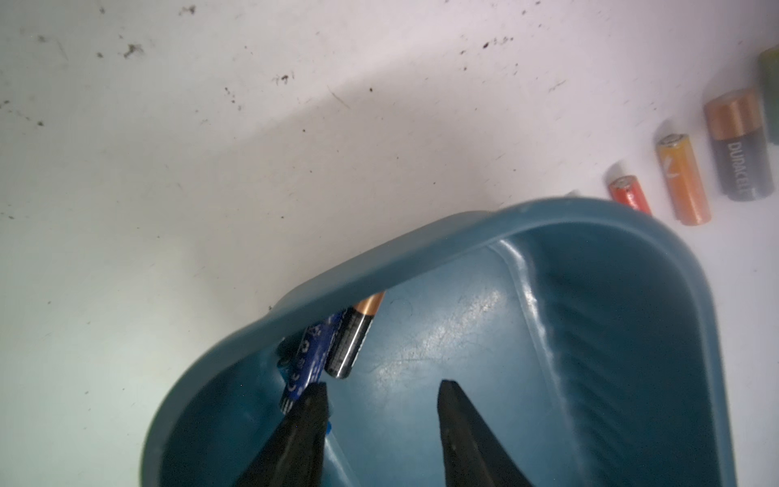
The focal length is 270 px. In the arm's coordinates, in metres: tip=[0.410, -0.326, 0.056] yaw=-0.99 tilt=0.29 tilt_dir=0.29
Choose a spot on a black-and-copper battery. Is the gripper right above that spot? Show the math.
Black-and-copper battery: at (355, 333)
Where the gripper would land: (379, 331)
Error right in the picture ≈ -0.011 m
Error up in the picture ≈ 0.006 m
Picture right, in the arm's axes = (cos(yaw), sin(yaw)) = (cos(-0.99), sin(-0.99)) = (0.549, -0.836)
Picture up, in the arm's axes = (-sin(yaw), cos(yaw)) = (0.836, 0.549)
Move = error right * picture right + error up * picture up = -0.011 * (0.549, -0.836) + 0.006 * (0.836, 0.549) = (-0.001, 0.012) m
Target = tip + move = (0.410, -0.326) + (-0.001, 0.012) = (0.409, -0.314) m
Distance to move = sqrt((-0.001)^2 + 0.012^2) = 0.012 m
Lined up (within 0.02 m)? 0.012 < 0.02, so yes
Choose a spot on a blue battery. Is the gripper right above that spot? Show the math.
Blue battery: at (308, 359)
Where the gripper would land: (379, 331)
Error right in the picture ≈ -0.032 m
Error up in the picture ≈ -0.003 m
Picture right, in the arm's axes = (cos(yaw), sin(yaw)) = (cos(-0.99), sin(-0.99)) = (0.549, -0.836)
Picture up, in the arm's axes = (-sin(yaw), cos(yaw)) = (0.836, 0.549)
Move = error right * picture right + error up * picture up = -0.032 * (0.549, -0.836) + (-0.003) * (0.836, 0.549) = (-0.020, 0.025) m
Target = tip + move = (0.410, -0.326) + (-0.020, 0.025) = (0.390, -0.301) m
Distance to move = sqrt((-0.020)^2 + 0.025^2) = 0.032 m
Lined up (within 0.02 m)? 0.032 >= 0.02, so no
